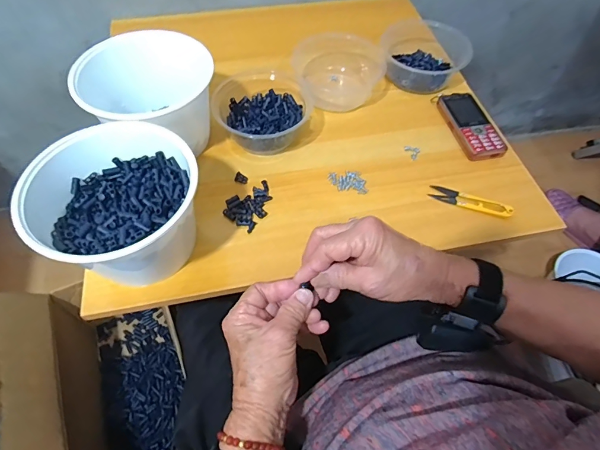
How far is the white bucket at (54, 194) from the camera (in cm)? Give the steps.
Edge pixels: (10, 203), (194, 203)
Physical span across the line of sight ≈ 20.1 cm
Span in the image = 194 − 10 = 184 px
Focal length ≈ 370 px
Distance = focal length × physical span ÷ span in the image = 370 × 20.1 ÷ 184 = 40.4 cm
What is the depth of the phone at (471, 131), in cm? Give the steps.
Edge pixels: (451, 93), (491, 158)
Physical span across the line of sight ≈ 11.4 cm
Span in the image = √((491 − 451)² + (158 − 93)²) = 76 px
Distance = focal length × physical span ÷ span in the image = 370 × 11.4 ÷ 76 = 55.5 cm
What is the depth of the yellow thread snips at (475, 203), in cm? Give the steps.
Edge pixels: (430, 187), (513, 211)
Physical span across the line of sight ≈ 11.6 cm
Span in the image = √((513 − 430)² + (211 − 187)²) = 86 px
Distance = focal length × physical span ÷ span in the image = 370 × 11.6 ÷ 86 = 49.9 cm
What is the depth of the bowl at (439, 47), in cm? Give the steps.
Edge pixels: (383, 49), (473, 49)
Physical span across the line of sight ≈ 15.2 cm
Span in the image = 473 − 383 = 90 px
Distance = focal length × physical span ÷ span in the image = 370 × 15.2 ÷ 90 = 62.5 cm
